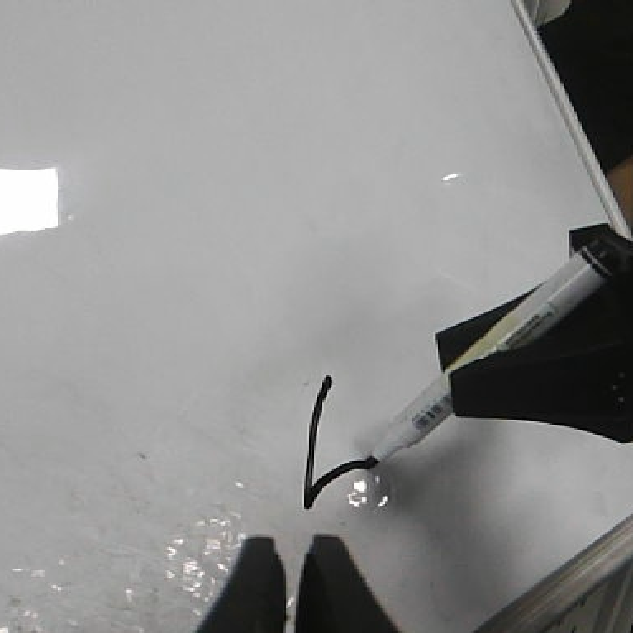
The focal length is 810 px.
Input: Compute the lateral displacement of the marker at pixel (580, 276) from the center of the fingertips. In centimeters, please.
Output: Looks like 10.7 centimetres right.
Input: tcp to the marker at pixel (580, 276) along the approach axis, how far
In centimeters, please.
Output: Something like 19.2 centimetres.
